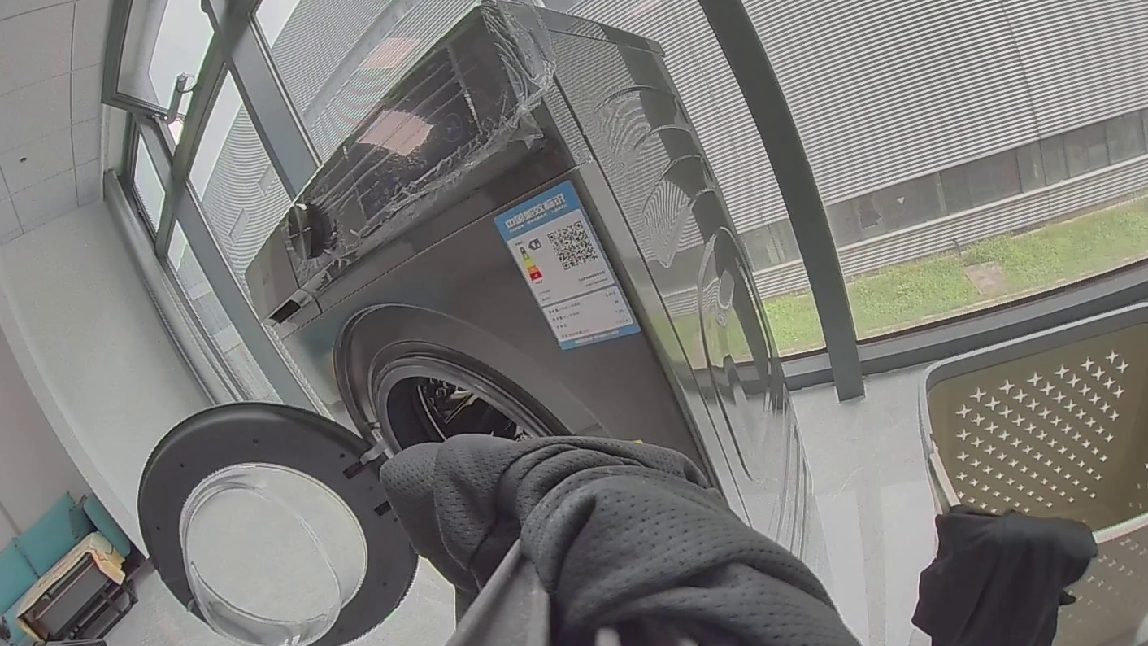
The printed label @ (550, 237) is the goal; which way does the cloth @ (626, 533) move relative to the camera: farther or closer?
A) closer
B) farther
B

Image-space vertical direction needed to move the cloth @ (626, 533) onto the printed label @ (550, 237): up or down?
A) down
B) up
B

